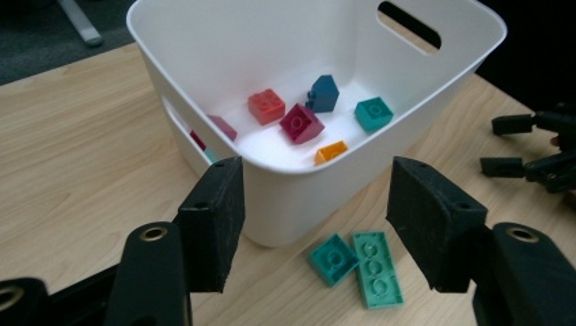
Prompt: In this photo, does the spot at (36, 137) lie less than 52 centimeters from the point the shot was taken from? Yes or no?
Response: Yes.

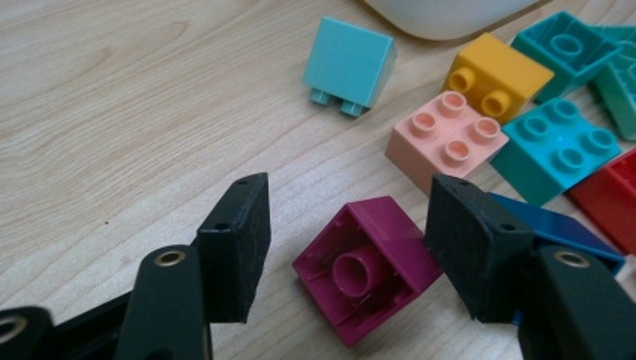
Prompt: In this photo, does the spot at (83, 192) lie less than 19 centimeters from the point the shot was taken from? Yes or no?
Response: Yes.

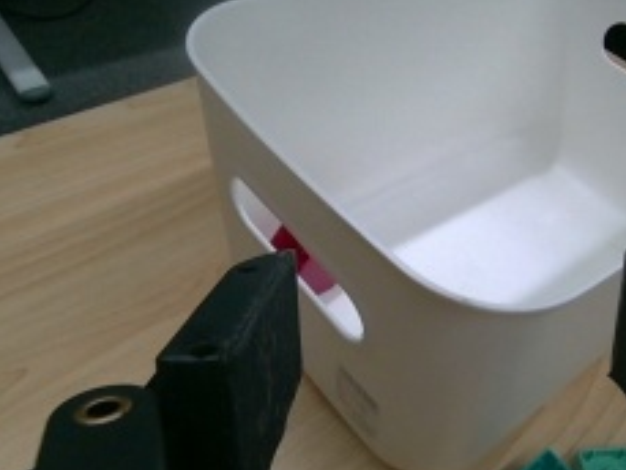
Prompt: In this photo, does the spot at (200, 135) lie less than 20 centimeters from the point the shot was taken from? Yes or no?
Response: No.

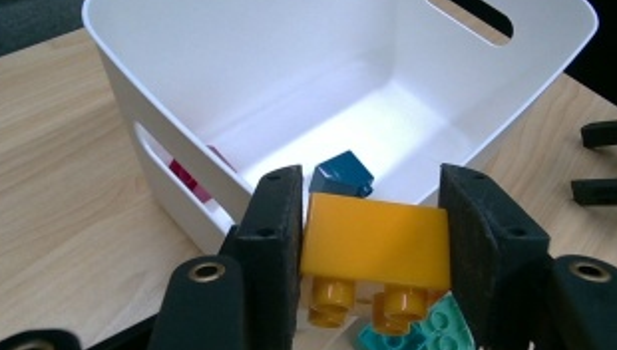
Prompt: In this photo, does the spot at (211, 4) lie less than 52 centimeters from the point the shot was taken from? Yes or no?
Response: Yes.

